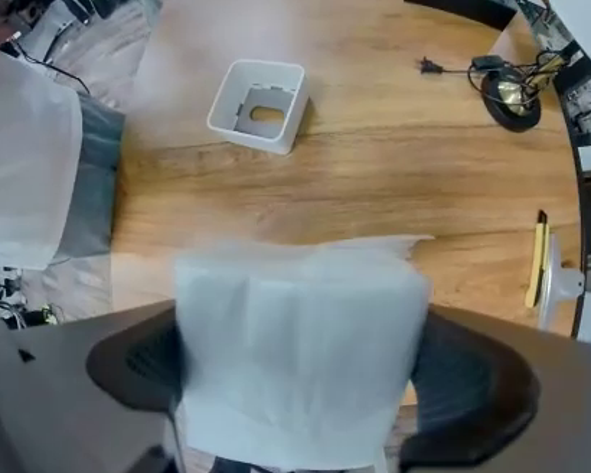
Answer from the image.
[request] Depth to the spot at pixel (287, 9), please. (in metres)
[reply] It's about 0.317 m away.
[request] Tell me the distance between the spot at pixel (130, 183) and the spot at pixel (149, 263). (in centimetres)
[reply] 18.0 cm or so.
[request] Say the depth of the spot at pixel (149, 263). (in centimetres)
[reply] Depth: 40.5 cm.
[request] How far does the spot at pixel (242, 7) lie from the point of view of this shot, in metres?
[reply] Estimated at 0.337 m.
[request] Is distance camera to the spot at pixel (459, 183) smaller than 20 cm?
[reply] No.
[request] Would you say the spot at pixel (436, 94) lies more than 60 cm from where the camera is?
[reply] No.
